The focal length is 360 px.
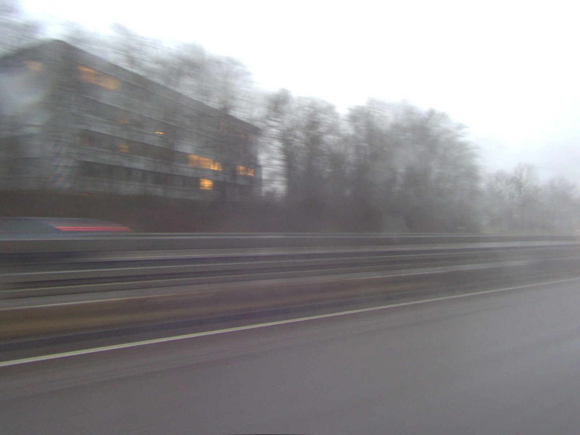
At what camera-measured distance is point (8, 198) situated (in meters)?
21.6

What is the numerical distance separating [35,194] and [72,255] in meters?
23.0

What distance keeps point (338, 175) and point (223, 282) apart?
28379mm

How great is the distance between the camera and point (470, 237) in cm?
1023

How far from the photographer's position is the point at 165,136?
2421 cm

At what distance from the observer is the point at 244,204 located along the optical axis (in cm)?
3059

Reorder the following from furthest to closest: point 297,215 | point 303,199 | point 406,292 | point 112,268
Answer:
1. point 297,215
2. point 303,199
3. point 406,292
4. point 112,268

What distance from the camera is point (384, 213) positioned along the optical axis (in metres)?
37.8

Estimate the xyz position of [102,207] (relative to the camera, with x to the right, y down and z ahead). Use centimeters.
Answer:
(-1308, -70, 2420)

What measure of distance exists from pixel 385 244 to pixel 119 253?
5.90 meters

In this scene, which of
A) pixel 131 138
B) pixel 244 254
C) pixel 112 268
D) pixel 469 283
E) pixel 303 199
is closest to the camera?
pixel 112 268

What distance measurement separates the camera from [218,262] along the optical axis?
6364 mm

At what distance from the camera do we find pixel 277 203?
1304 inches

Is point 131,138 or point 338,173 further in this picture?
point 338,173

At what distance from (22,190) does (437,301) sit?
21.1 m

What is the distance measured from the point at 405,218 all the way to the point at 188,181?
26584 mm

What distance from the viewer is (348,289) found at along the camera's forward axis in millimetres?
7330

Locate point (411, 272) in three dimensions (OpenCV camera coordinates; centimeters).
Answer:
(343, 149, 1030)

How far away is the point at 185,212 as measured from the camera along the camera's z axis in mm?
27034

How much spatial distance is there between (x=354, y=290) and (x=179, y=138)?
20.1 meters

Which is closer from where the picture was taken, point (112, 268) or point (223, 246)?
point (112, 268)

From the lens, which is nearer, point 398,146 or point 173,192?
point 173,192

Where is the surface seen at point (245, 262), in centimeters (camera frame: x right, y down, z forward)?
(-79, 76, 618)
